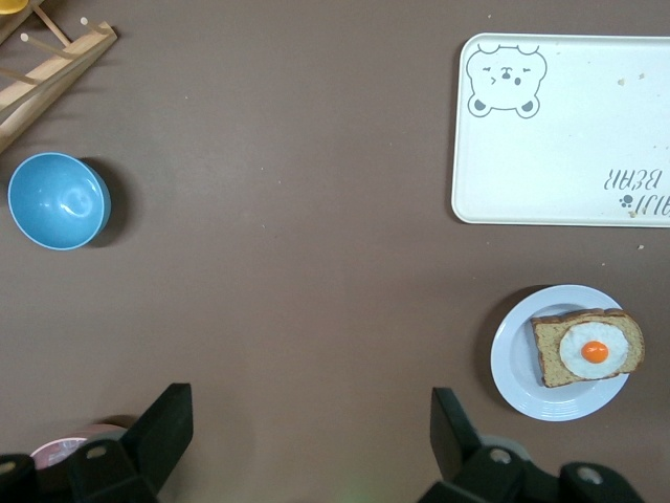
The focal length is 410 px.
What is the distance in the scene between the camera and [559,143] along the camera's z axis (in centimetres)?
59.5

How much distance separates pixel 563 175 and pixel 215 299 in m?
0.56

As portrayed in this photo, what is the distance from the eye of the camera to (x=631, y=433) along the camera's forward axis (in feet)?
2.19

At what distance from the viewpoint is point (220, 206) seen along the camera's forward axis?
61.4cm

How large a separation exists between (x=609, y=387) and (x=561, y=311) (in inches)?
5.89

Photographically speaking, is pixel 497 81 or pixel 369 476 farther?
pixel 369 476

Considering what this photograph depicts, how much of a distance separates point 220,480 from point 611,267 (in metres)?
0.73

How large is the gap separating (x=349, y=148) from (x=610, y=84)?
0.39m

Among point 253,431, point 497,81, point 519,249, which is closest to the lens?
point 497,81

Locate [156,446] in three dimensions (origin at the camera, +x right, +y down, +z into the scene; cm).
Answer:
(-5.5, 5.8, 12.2)

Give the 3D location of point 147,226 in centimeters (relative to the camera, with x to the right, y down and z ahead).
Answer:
(-29.3, -4.5, 62.0)

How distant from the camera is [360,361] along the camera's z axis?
25.66 inches

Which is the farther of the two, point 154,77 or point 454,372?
point 454,372

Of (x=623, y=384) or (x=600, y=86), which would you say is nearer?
(x=600, y=86)

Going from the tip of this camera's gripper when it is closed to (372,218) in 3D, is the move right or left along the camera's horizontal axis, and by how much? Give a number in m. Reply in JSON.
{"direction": "right", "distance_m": 0.062}

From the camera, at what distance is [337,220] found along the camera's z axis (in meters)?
0.62

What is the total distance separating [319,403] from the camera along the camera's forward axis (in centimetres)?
66.3

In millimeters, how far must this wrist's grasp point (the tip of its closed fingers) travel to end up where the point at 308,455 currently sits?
582

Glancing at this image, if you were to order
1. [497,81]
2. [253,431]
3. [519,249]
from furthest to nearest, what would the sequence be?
[253,431] → [519,249] → [497,81]

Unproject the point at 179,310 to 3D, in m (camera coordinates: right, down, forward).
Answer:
(-0.251, 0.086, 0.640)

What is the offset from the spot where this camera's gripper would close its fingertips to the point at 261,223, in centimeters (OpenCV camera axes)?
(-10.7, -11.1, 45.4)

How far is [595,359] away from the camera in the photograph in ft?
1.94

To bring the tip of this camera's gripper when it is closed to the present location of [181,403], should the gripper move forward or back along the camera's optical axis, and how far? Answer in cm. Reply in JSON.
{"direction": "back", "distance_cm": 2.4}

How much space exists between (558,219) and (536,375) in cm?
24.7

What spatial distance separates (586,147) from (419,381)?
43.9 cm

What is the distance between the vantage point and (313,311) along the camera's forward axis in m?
0.64

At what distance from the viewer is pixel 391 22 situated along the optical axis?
57.2cm
